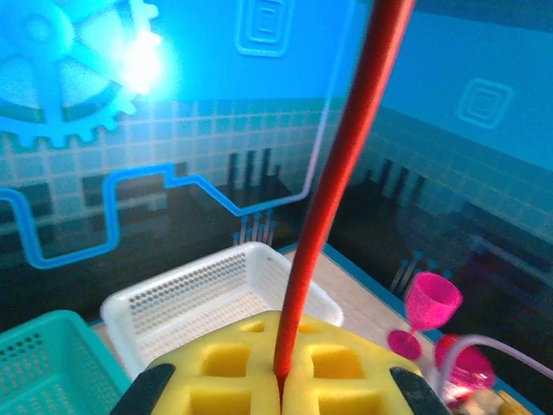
Is it the spot at pixel (355,368) or the spot at pixel (157,100) that's farther from the camera?
spot at pixel (157,100)

How far off is the spot at pixel (511,312) from whoever took this picture? (Unit: metres)
0.636

From the camera, how far is the spot at pixel (32,210)? (Unit: metres)
0.477

